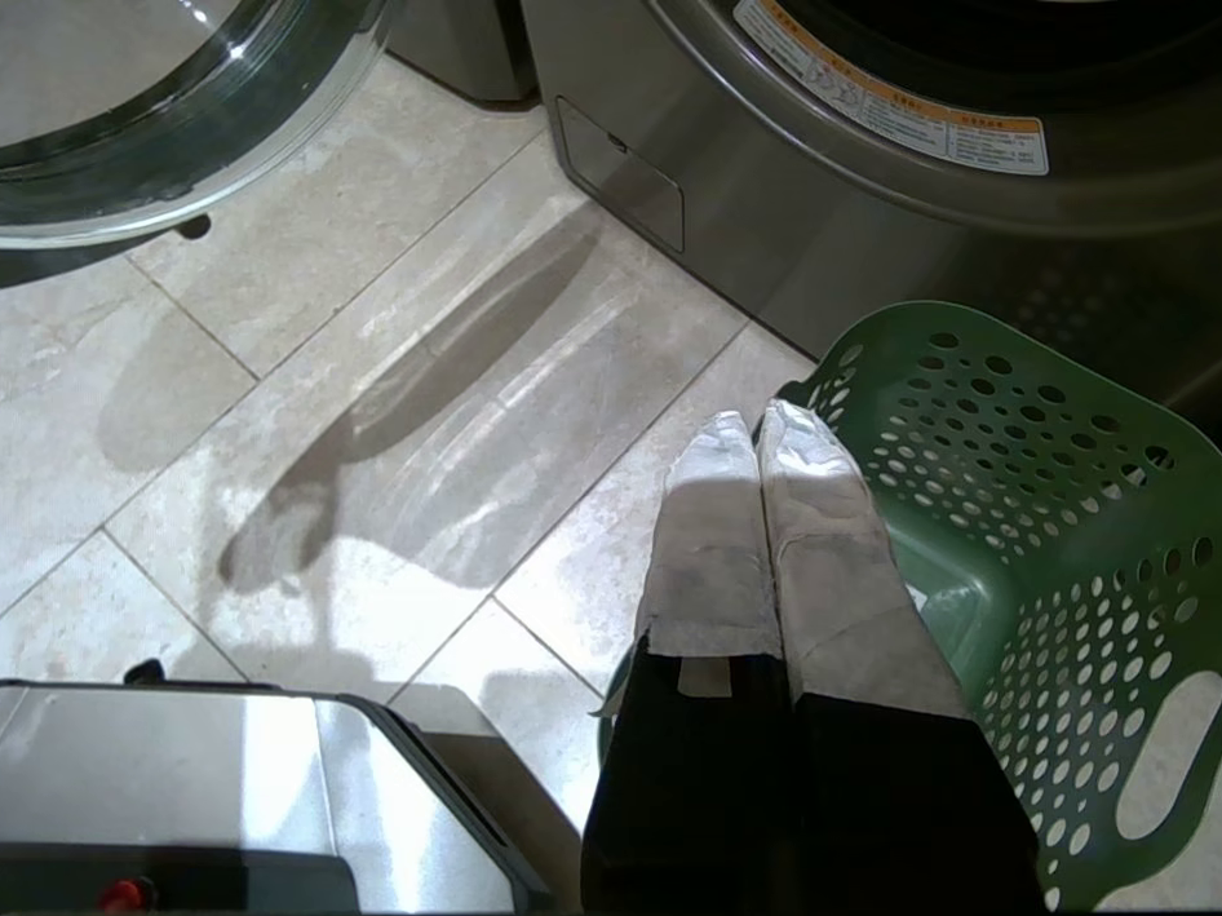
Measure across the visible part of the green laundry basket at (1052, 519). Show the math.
True size ≈ 30.4 cm
Edge pixels: (937, 303), (1204, 806)
Size in the image = √((1204 - 937)² + (806 - 303)²) = 569 px
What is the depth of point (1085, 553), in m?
0.620
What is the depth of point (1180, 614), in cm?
49.7
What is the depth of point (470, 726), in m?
0.739
